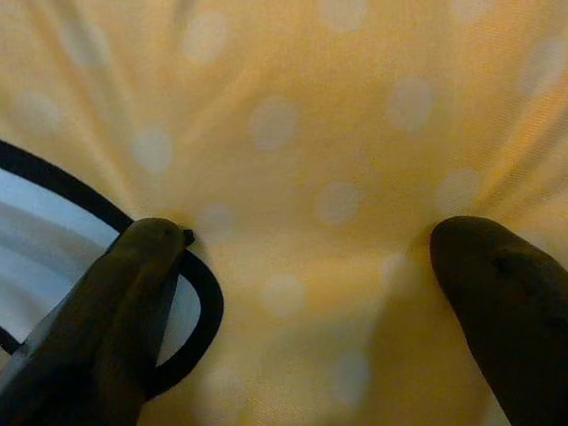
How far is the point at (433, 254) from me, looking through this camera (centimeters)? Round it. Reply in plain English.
Maybe 10 centimetres.
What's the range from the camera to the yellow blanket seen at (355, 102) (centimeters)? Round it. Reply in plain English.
The camera is 9 centimetres from the yellow blanket seen at (355, 102).
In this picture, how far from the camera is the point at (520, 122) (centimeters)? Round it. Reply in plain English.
Maybe 9 centimetres.
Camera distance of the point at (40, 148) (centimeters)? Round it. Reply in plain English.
9 centimetres from the camera.
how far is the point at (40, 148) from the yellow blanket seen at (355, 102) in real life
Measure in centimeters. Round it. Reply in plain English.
About 8 centimetres.
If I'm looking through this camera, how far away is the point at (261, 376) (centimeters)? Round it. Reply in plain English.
I'd say 10 centimetres.
